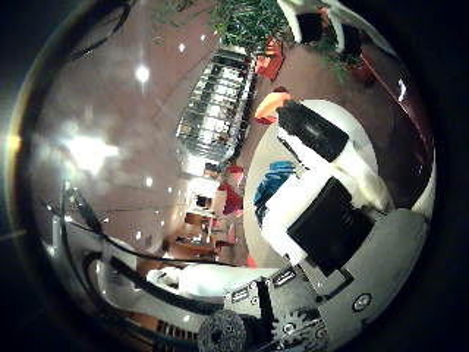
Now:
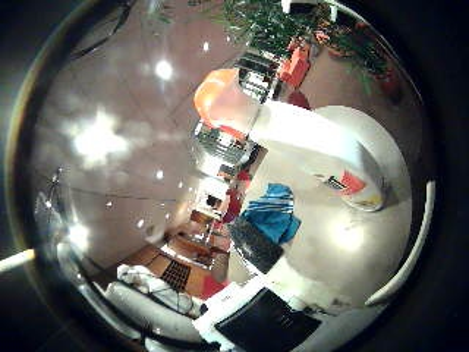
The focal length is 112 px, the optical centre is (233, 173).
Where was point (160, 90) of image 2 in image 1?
[140, 94]
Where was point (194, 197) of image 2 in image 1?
[184, 200]
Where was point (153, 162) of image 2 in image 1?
[141, 169]
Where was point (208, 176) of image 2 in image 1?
[195, 177]
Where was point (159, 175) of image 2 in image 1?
[148, 182]
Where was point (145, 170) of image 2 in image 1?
[135, 179]
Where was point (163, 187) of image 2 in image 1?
[154, 194]
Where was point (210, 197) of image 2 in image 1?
[199, 197]
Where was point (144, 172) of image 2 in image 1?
[134, 181]
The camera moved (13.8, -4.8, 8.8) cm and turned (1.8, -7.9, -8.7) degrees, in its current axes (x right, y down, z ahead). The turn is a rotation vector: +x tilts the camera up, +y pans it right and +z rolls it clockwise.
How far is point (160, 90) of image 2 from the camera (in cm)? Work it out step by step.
Same point in image 1: (140, 94)
Lens distortion: too large to triangulate
Estimated depth ~ 179.1 cm
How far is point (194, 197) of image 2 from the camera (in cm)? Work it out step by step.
Same point in image 1: (184, 200)
Lens distortion: small
Corrected for the turn = (184, 200) rotated by (-1.8, 7.9, 8.7) degrees = (198, 196)
Shift in x = 198 - 194 = 4 px, too small to triangulate
Estimated depth ~ 614.6 cm
